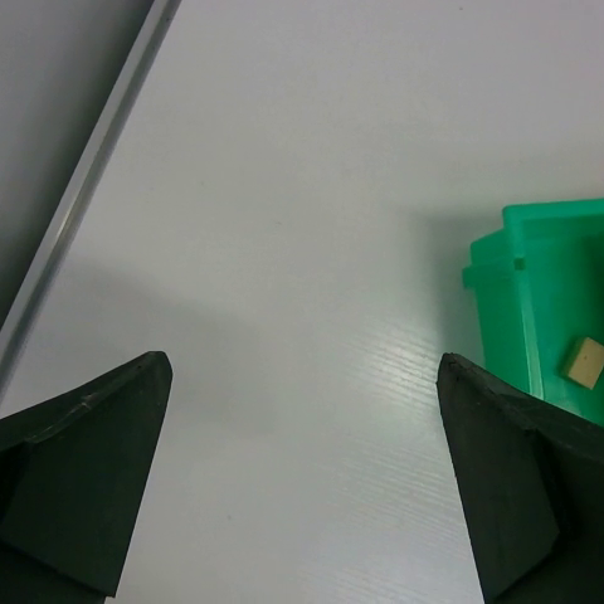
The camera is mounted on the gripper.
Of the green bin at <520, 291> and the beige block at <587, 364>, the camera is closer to the green bin.
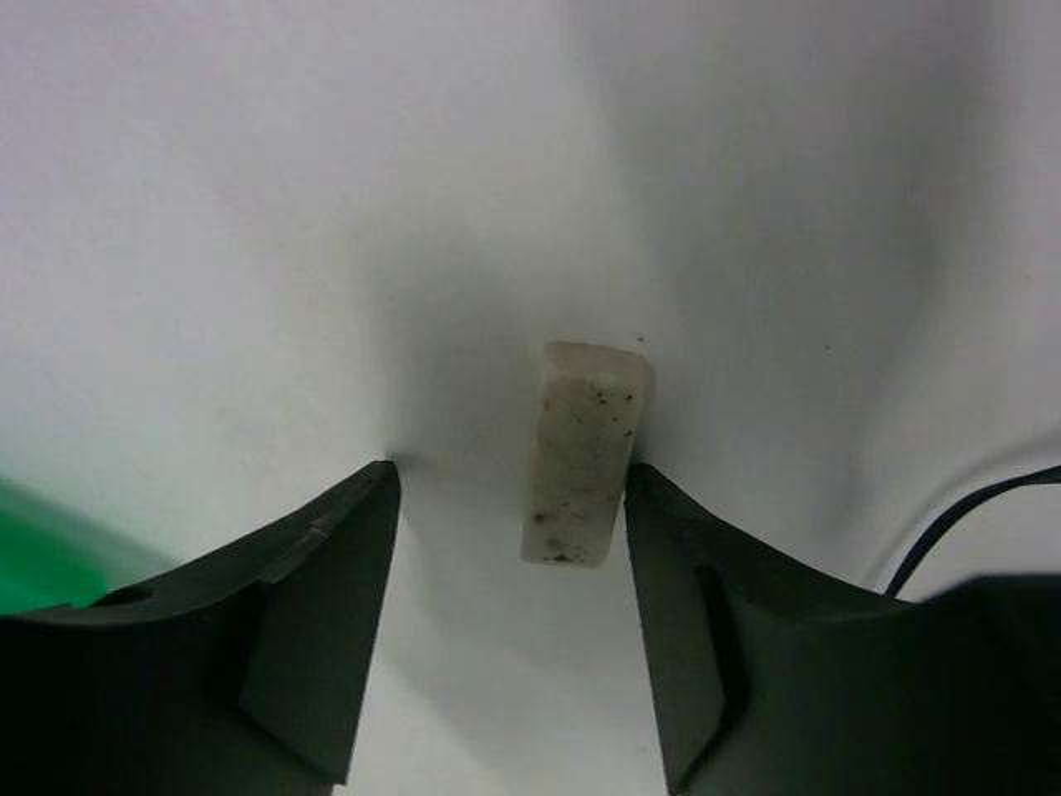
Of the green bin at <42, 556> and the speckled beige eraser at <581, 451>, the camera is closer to the speckled beige eraser.
